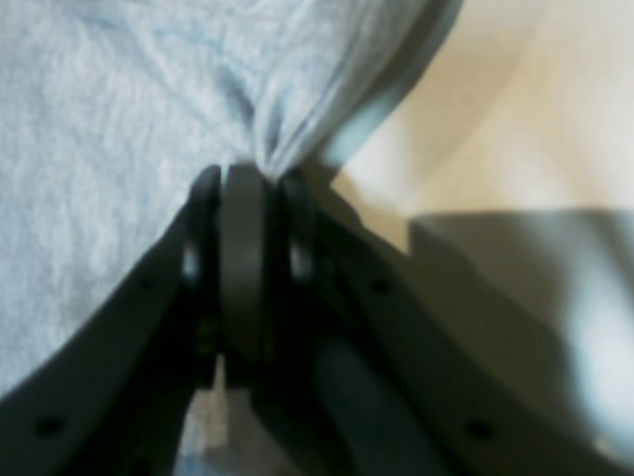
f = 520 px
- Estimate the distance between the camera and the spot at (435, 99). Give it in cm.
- 10.3 centimetres.
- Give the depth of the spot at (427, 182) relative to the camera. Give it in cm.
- 10.8 centimetres.
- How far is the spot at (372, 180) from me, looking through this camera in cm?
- 10.9 centimetres.
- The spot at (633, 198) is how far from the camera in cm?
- 9.5 centimetres.
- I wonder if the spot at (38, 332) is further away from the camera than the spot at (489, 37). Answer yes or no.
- Yes.
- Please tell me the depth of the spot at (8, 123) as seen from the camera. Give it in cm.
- 15.2 centimetres.
